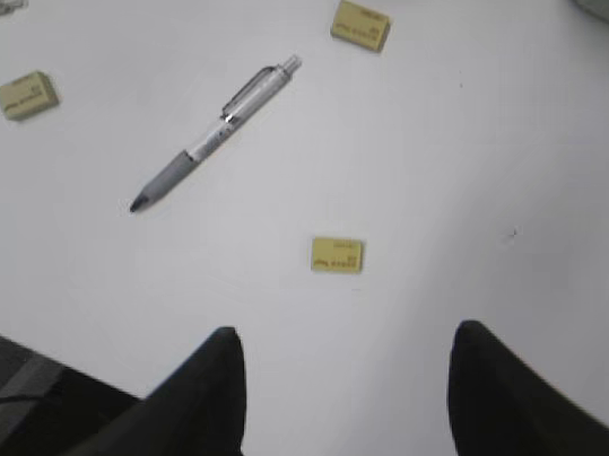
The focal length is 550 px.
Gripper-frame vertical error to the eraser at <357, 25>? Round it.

6 centimetres up

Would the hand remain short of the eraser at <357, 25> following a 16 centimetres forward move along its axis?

Yes

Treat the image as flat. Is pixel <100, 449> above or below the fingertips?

Below

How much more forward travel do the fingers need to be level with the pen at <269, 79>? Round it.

26 centimetres

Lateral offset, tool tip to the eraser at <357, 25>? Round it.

1 centimetre right

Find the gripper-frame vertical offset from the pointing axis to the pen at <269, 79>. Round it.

3 centimetres up

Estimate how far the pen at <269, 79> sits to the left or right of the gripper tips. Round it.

4 centimetres left

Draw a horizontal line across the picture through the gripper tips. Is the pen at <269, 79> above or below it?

Above

